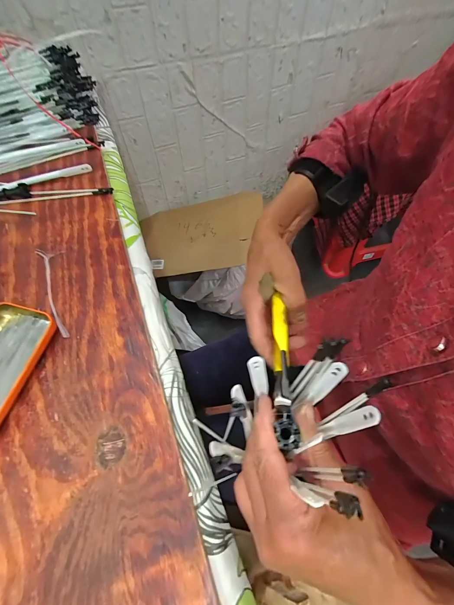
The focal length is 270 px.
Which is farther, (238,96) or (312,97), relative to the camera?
(312,97)

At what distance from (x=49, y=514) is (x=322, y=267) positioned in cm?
123.8

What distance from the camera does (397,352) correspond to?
0.218 meters

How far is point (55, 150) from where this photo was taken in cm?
45.5

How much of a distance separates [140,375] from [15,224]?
11.69 inches

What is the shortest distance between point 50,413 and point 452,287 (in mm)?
357

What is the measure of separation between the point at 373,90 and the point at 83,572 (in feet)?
4.947

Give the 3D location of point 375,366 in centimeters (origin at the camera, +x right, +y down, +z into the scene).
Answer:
(13.0, 5.6, 24.0)

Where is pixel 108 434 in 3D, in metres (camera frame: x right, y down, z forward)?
(-0.112, 0.126, 0.260)

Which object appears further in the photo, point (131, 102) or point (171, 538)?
point (131, 102)

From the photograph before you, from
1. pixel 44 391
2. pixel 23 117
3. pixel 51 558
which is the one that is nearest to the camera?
pixel 51 558

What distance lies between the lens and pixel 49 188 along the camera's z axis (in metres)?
0.414

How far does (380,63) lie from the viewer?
3.146ft

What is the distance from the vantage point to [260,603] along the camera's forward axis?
0.373m

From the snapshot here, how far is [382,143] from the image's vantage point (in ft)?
0.994

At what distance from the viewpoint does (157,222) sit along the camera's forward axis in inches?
39.59

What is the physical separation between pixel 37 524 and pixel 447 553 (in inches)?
13.32

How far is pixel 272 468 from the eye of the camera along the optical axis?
186mm

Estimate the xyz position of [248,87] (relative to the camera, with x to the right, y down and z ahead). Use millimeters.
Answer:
(68, -688, 873)

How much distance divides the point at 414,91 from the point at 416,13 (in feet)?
3.334

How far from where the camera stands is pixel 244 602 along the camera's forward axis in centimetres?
22.4

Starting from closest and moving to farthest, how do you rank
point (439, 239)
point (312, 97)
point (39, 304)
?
1. point (439, 239)
2. point (39, 304)
3. point (312, 97)

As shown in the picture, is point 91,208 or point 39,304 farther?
point 91,208
